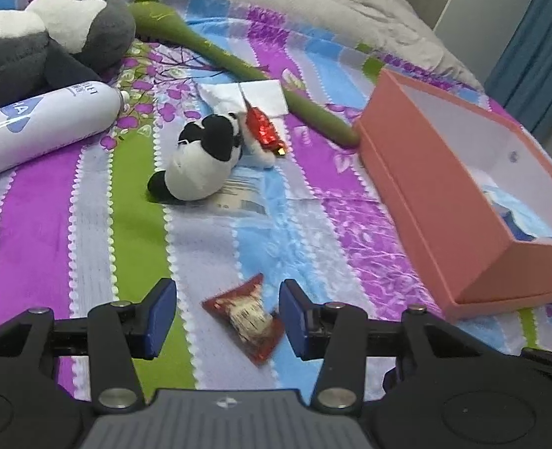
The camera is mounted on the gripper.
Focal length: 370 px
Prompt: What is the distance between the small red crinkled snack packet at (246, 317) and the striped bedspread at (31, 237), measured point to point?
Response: 17.7 centimetres

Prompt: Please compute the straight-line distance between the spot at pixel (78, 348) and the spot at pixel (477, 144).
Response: 67.8 centimetres

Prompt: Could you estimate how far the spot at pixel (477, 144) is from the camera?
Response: 59.0 centimetres

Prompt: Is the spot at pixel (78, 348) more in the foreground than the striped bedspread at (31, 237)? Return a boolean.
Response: True

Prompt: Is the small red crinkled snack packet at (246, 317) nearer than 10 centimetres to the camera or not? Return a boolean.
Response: False

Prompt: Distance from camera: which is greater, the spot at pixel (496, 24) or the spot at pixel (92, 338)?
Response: The spot at pixel (496, 24)

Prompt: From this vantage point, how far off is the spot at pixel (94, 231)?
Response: 27.4 centimetres

